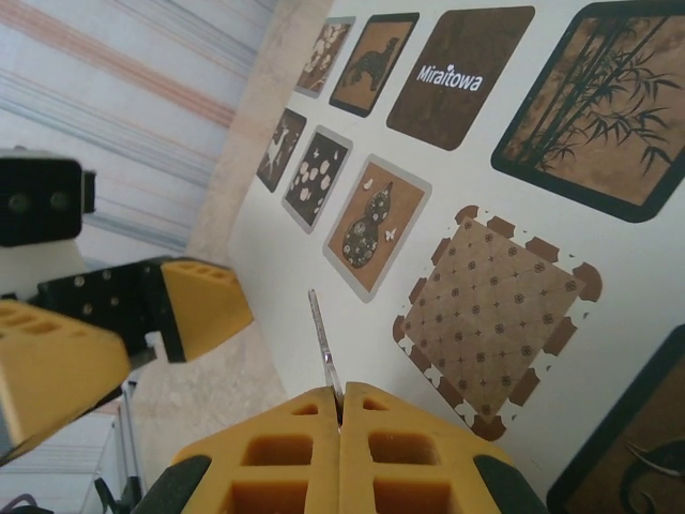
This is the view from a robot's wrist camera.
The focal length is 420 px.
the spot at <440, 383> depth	4 in
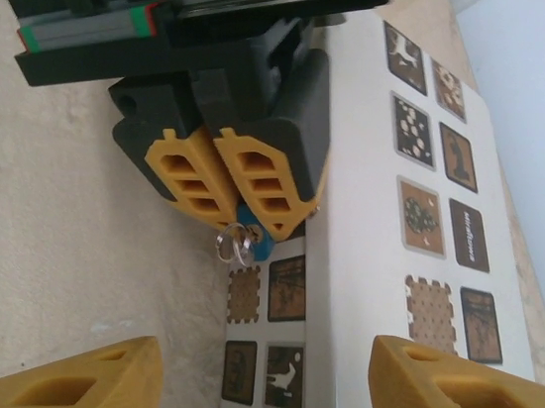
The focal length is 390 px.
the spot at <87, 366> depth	3 in
